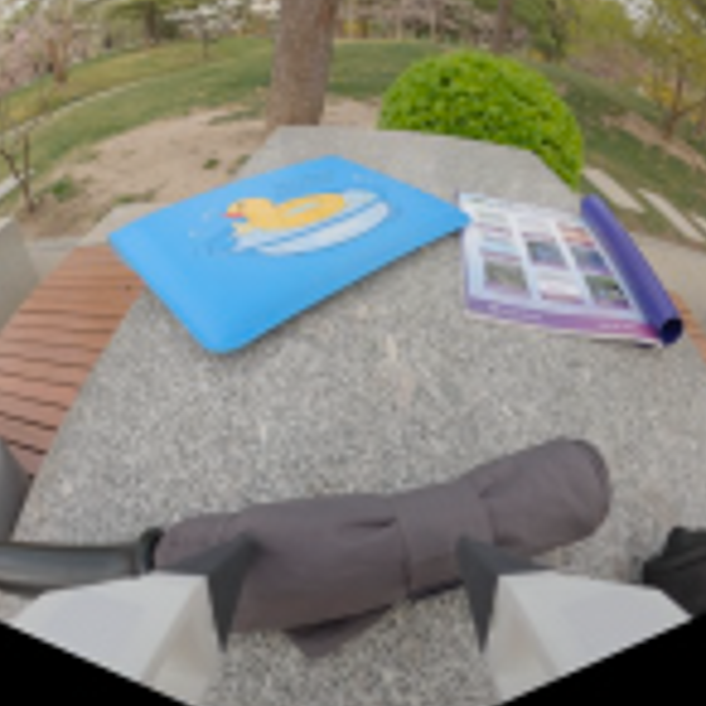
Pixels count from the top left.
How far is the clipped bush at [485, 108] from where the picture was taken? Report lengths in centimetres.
About 140.0 centimetres

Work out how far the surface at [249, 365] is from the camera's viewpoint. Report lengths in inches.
About 11.9 inches

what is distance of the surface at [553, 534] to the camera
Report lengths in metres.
About 0.192 metres

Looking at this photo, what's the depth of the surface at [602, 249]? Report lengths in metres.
About 0.472 metres

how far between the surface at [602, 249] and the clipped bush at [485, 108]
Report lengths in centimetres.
About 125.6 centimetres

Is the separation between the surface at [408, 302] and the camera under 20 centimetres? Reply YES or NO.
NO

